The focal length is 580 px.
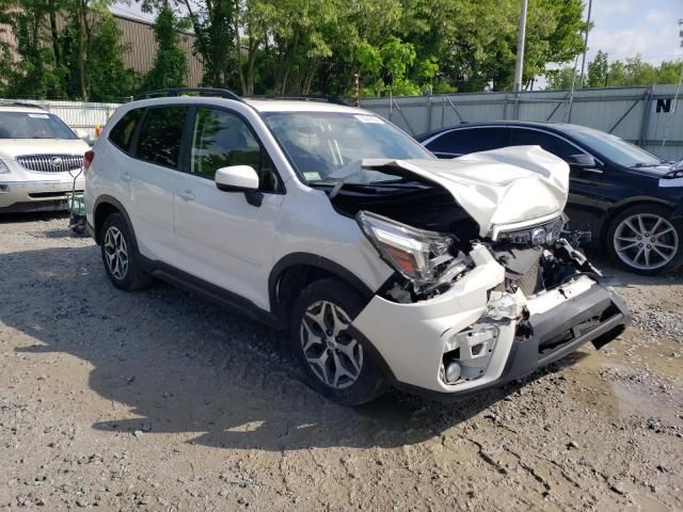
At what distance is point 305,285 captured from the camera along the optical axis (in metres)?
3.71

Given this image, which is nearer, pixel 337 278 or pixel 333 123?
pixel 337 278

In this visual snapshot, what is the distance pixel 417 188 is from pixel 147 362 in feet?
7.47

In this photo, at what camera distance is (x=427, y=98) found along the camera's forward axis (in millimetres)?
20000

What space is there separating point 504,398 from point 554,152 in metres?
4.45

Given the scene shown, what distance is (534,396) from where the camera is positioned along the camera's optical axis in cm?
365

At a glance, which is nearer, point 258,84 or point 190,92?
point 190,92

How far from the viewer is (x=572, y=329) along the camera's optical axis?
3418 mm

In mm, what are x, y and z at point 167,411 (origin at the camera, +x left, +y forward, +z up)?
(1050, 3482, -934)

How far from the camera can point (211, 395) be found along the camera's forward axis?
367 centimetres

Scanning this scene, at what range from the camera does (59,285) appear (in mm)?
5836

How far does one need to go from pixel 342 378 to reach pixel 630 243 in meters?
4.58

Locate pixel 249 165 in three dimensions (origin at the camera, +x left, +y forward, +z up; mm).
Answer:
(634, 3973, 619)

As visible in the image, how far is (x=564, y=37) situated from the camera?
127 feet

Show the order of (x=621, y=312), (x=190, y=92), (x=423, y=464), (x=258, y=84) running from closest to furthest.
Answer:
(x=423, y=464) → (x=621, y=312) → (x=190, y=92) → (x=258, y=84)

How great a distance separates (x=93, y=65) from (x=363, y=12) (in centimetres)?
1358

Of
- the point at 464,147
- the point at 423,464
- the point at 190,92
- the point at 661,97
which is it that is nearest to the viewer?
the point at 423,464

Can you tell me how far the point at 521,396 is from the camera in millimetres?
3645

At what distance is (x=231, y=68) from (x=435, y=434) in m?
26.5

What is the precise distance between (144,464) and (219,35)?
992 inches

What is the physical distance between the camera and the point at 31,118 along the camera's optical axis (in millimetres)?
10211

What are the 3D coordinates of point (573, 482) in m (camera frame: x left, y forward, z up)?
(-1.13, 2.83, -1.11)

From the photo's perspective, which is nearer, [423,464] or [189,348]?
[423,464]
